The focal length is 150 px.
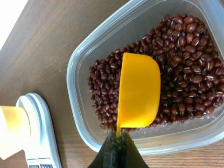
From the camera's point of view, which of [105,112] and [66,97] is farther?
[66,97]

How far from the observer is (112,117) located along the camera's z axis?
169 millimetres

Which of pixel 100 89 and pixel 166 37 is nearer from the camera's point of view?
pixel 166 37

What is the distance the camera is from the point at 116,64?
0.167 metres

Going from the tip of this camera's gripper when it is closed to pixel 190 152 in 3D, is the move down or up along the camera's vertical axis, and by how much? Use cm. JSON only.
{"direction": "down", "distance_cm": 4.0}

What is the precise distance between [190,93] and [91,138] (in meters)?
0.107

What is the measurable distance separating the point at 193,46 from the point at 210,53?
14 mm

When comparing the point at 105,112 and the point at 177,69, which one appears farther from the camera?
the point at 105,112

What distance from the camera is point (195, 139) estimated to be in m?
0.096

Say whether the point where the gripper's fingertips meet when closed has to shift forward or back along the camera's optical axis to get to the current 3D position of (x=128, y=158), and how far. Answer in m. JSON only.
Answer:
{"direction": "back", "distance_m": 0.033}

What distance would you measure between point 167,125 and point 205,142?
0.050 m

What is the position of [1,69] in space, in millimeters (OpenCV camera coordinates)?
(-450, -58, 642)

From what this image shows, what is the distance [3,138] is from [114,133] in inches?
15.78

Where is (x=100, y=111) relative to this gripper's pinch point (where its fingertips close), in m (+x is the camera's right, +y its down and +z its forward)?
(-0.019, -0.003, 0.084)

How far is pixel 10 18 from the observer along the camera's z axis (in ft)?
1.620

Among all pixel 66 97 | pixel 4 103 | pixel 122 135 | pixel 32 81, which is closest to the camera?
pixel 122 135

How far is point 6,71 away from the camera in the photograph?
23.60 inches

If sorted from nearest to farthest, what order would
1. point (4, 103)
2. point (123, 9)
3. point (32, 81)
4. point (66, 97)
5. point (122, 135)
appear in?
1. point (122, 135)
2. point (123, 9)
3. point (66, 97)
4. point (32, 81)
5. point (4, 103)

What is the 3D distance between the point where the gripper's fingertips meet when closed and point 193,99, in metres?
0.072

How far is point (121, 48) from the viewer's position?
0.550 feet

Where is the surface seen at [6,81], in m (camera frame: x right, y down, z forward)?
(-0.405, -0.012, 0.603)

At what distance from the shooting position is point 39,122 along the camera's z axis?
0.341 meters

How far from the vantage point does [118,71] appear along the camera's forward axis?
164mm

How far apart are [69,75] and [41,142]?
248mm

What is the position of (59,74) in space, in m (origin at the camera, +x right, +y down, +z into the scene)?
(-0.116, -0.021, 0.340)

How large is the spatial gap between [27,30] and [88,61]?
0.374 metres

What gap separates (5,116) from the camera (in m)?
0.322
